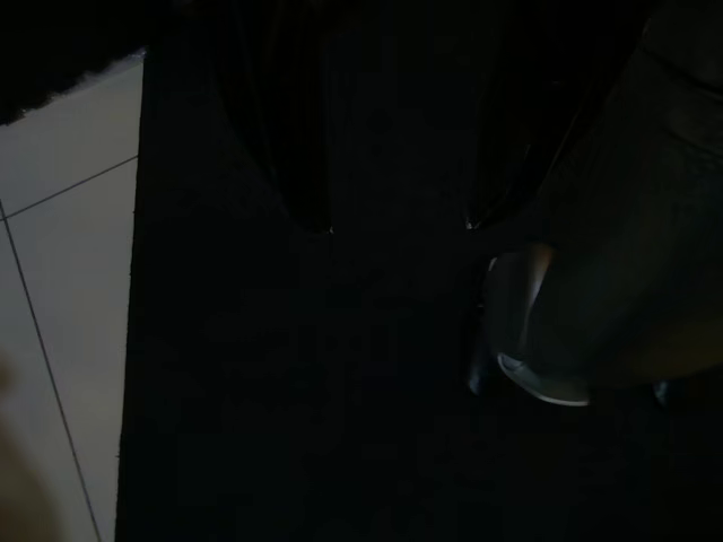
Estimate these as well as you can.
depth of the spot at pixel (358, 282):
638mm
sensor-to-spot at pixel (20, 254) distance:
680mm
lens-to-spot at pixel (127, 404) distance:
615mm
